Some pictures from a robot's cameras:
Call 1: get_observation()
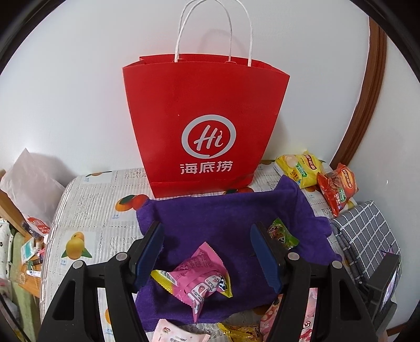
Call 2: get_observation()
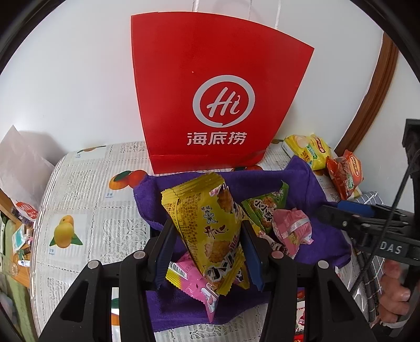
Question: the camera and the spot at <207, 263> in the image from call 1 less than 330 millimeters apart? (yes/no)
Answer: Yes

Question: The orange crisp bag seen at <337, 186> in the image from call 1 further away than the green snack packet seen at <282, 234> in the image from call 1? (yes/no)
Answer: Yes

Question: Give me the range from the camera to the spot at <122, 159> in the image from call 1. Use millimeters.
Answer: ~378 millimeters

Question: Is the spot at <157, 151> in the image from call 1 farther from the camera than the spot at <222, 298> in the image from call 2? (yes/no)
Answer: Yes

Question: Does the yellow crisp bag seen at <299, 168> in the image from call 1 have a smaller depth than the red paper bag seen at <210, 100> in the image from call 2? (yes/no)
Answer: No

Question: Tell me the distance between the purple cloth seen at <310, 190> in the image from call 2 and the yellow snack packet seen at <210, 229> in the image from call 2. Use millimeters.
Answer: ~287 millimeters

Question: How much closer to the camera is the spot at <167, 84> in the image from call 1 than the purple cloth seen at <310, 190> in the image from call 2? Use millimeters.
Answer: 120 millimeters

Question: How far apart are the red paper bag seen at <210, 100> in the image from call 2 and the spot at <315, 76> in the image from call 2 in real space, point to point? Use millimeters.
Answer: ~329 millimeters

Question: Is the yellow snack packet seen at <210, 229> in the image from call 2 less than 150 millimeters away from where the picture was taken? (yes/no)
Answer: Yes

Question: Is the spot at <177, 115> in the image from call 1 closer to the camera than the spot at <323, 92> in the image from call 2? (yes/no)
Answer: Yes

